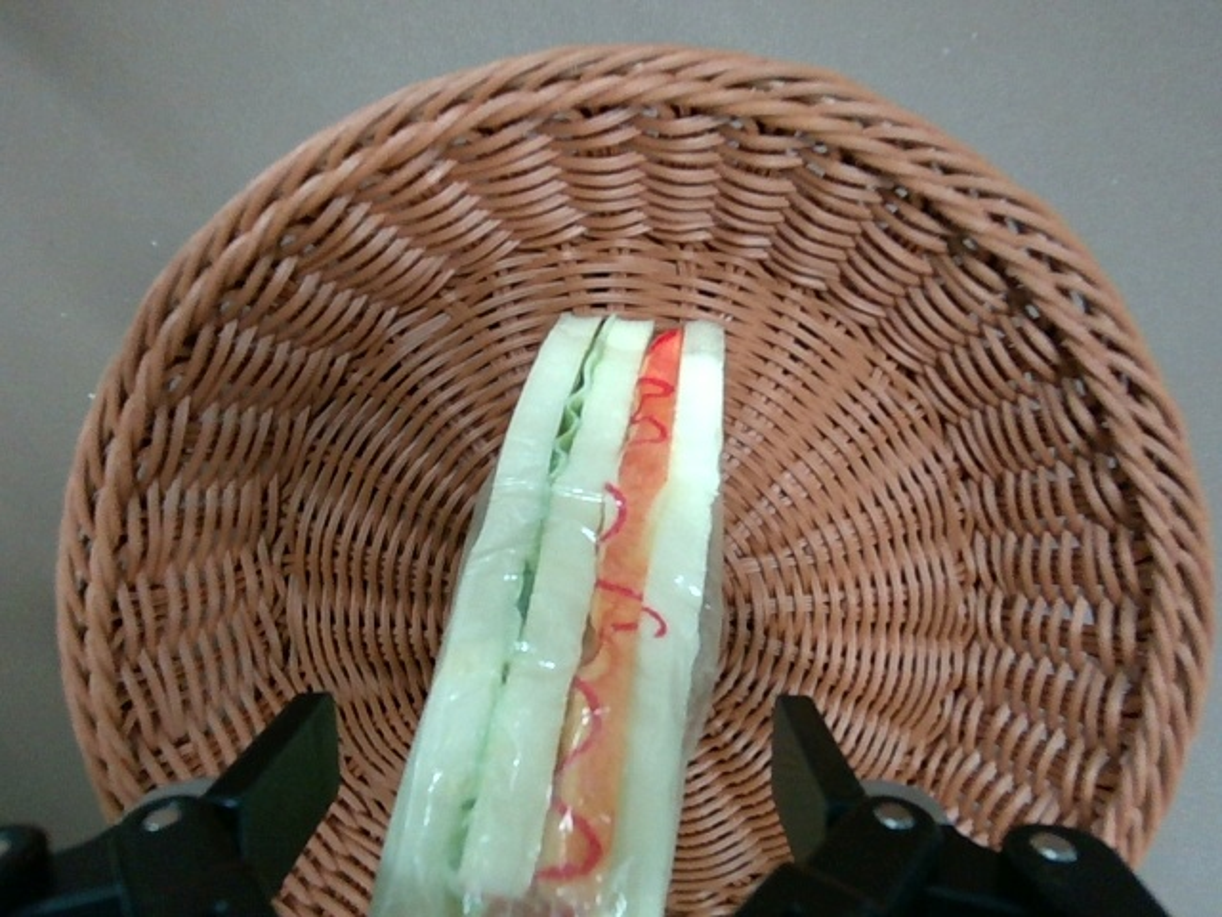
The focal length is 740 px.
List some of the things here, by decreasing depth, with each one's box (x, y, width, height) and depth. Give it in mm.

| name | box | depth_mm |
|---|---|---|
| brown wicker basket | [59, 46, 1153, 869] | 225 |
| wrapped sandwich | [372, 315, 352, 602] | 136 |

